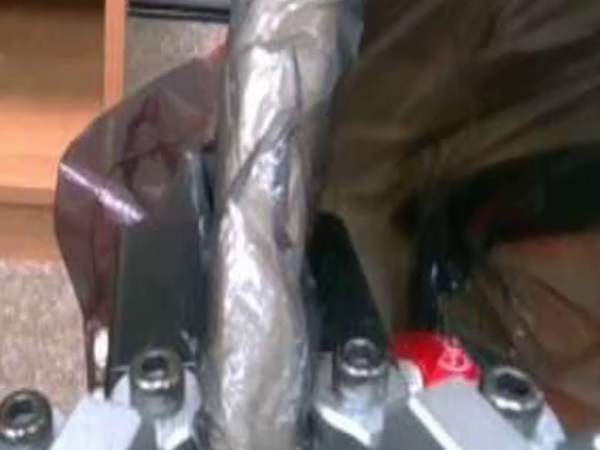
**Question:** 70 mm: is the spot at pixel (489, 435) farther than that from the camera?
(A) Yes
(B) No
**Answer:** (A) Yes

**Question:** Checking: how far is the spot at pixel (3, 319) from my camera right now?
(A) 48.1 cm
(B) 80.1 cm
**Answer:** (A) 48.1 cm

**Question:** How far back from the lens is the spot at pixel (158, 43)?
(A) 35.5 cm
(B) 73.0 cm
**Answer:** (B) 73.0 cm

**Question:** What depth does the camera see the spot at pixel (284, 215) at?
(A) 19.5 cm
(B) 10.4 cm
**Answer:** (B) 10.4 cm

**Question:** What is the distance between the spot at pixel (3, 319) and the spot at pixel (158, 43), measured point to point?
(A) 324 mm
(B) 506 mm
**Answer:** (A) 324 mm

